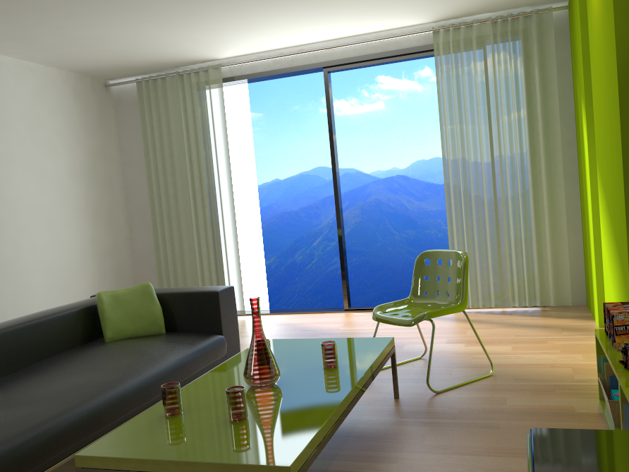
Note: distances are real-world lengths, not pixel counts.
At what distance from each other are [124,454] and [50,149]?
14.6 feet

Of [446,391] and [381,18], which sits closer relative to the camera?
[446,391]

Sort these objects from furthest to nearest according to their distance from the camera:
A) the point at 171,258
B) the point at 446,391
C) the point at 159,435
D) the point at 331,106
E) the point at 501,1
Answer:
the point at 171,258 → the point at 331,106 → the point at 501,1 → the point at 446,391 → the point at 159,435

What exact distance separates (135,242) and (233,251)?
127 cm

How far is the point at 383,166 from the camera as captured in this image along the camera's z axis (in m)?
12.2

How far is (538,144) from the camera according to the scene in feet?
18.0

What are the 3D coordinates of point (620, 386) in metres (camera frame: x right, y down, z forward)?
(1.16, 0.57, 2.36)

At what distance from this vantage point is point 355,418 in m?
3.27

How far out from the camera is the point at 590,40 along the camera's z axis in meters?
4.05

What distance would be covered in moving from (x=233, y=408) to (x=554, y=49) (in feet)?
14.4

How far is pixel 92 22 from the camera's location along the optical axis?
15.6ft

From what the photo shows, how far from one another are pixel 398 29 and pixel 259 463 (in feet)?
15.4

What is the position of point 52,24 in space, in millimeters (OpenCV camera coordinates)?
(-1963, -1585, 4693)

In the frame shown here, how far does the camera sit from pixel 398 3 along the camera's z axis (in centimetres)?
497

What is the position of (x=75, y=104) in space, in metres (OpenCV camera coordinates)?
(-2.39, -1.31, 6.27)

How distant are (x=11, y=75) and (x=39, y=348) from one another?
3.02 meters

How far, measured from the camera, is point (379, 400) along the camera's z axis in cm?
351

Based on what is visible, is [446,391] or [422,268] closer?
[446,391]

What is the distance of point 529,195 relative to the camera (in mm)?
5532

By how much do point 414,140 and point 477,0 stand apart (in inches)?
276

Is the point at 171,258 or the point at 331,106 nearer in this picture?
the point at 331,106

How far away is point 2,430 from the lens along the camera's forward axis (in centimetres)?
247

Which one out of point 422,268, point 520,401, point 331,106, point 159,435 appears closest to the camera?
point 159,435
